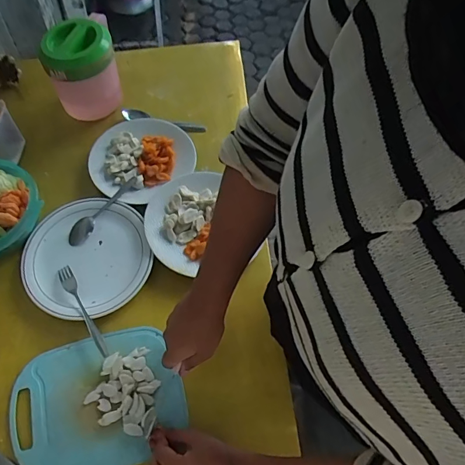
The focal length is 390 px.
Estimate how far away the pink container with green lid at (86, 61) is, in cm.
78.2
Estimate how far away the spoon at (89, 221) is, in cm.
70.8
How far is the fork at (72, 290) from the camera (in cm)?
61.9
